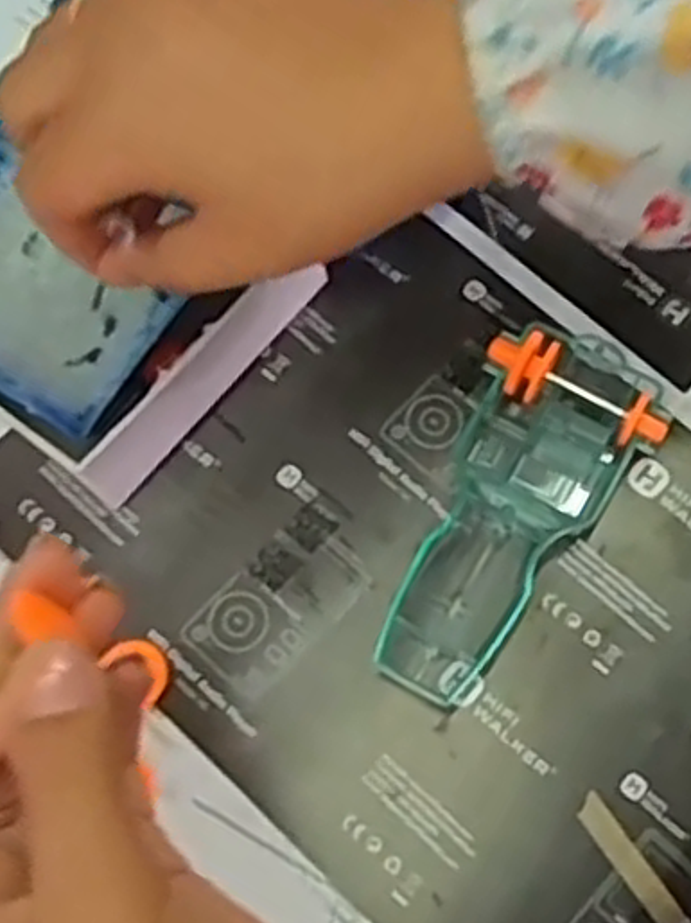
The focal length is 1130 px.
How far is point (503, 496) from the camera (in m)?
0.35
